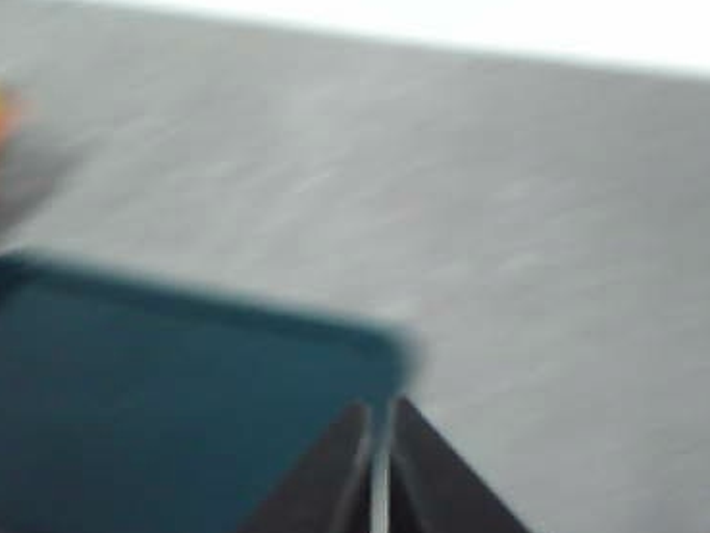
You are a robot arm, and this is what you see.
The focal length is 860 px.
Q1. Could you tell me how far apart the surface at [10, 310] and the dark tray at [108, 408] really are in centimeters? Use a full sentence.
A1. The distance from the surface at [10, 310] to the dark tray at [108, 408] is 9.9 centimetres.

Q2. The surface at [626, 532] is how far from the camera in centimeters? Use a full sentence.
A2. Along the camera's viewing axis, the surface at [626, 532] is 38.8 centimetres out.

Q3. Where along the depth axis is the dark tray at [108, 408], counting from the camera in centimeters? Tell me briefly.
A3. The depth of the dark tray at [108, 408] is 44.0 centimetres.

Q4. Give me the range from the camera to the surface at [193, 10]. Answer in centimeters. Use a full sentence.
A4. The z-distance from the camera to the surface at [193, 10] is 79.0 centimetres.

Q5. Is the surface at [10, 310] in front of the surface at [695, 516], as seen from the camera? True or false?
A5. False.

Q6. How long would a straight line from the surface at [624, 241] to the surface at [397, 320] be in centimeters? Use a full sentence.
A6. A straight line from the surface at [624, 241] to the surface at [397, 320] would be 16.0 centimetres long.

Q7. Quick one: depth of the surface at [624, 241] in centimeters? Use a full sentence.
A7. Seen from the camera, the surface at [624, 241] lies at a depth of 54.0 centimetres.

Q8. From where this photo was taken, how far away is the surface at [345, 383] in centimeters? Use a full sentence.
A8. The camera is separated from the surface at [345, 383] by 45.0 centimetres.

